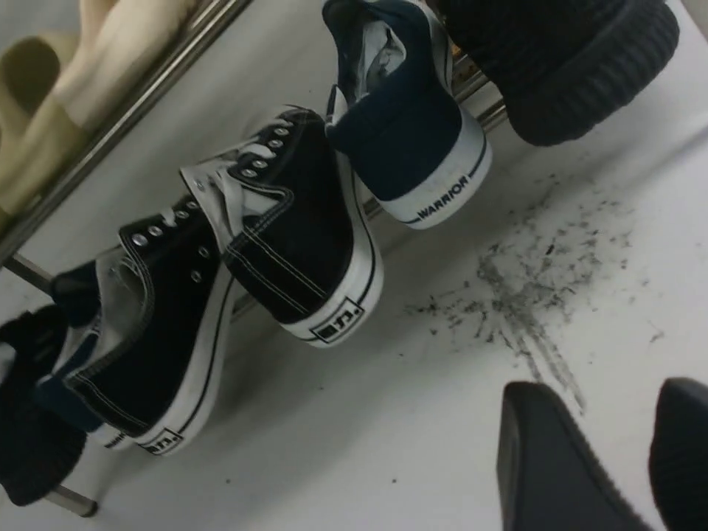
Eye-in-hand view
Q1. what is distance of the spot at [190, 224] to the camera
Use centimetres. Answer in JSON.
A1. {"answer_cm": 49.2}

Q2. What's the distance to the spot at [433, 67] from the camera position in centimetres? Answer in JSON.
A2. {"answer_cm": 36.0}

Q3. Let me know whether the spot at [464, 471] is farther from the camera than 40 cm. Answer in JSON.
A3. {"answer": false}

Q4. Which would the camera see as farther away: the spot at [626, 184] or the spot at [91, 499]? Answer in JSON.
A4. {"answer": "spot at [91, 499]"}

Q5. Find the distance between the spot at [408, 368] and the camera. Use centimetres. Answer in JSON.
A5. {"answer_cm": 42.7}

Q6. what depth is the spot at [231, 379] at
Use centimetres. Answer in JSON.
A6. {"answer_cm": 60.1}

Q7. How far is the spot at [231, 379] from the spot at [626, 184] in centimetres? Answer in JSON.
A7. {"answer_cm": 37.1}

